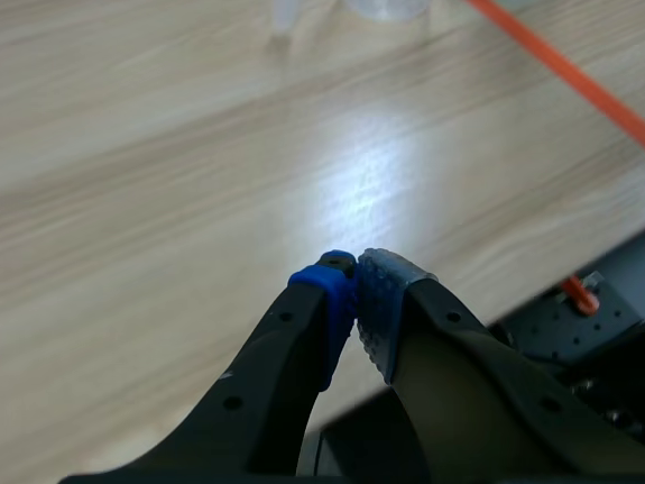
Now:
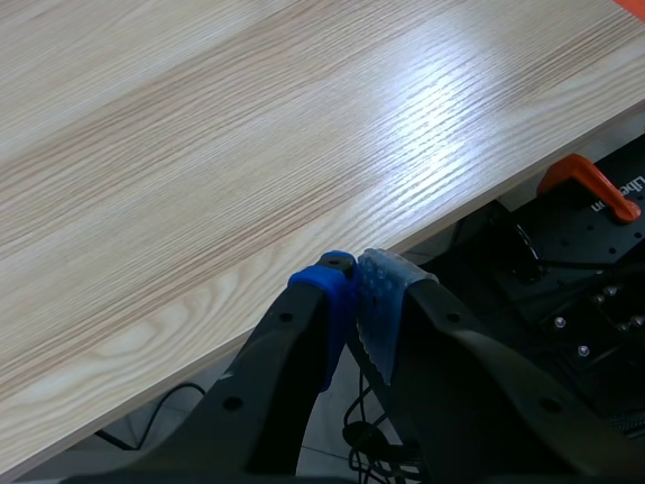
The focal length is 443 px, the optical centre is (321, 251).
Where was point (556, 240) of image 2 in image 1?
[527, 327]
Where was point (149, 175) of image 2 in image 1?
[157, 243]
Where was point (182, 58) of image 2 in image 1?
[195, 115]
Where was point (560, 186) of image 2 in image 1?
hidden
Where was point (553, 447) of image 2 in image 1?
on the gripper
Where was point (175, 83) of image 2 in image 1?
[188, 141]
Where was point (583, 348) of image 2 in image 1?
hidden
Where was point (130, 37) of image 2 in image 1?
[133, 83]
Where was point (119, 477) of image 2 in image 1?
on the gripper
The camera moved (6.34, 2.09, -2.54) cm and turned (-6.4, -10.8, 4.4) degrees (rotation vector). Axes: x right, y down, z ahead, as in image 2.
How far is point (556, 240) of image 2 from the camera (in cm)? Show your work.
In image 1: (527, 327)
Lens distortion: small
Without the rotation = (527, 327) rotated by (6.4, 10.8, -4.4) degrees = (641, 262)
Shift in x = 641 − 556 = 85 px
Pixels from centre = 641 − 321 = 320 px
Depth = (focal length × move right − pixels from centre × move ahead) ÷ shift = (443 × 6.34 − 320 × (-2.54)) ÷ 85 = (2808.62 − (-812.8)) ÷ 85 = 3621.42 ÷ 85 = 42.6 cm
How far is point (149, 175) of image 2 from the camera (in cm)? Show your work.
In image 1: (157, 243)
Lens distortion: small
Without the rotation = (157, 243) rotated by (6.4, 10.8, -4.4) degrees = (244, 204)
Shift in x = 244 − 149 = 95 px
Pixels from centre = 244 − 321 = -77 px
Depth = (focal length × move right − pixels from centre × move ahead) ÷ shift = (443 × 6.34 − (-77) × (-2.54)) ÷ 95 = (2808.62 − 195.58) ÷ 95 = 2613.04 ÷ 95 = 27.5 cm
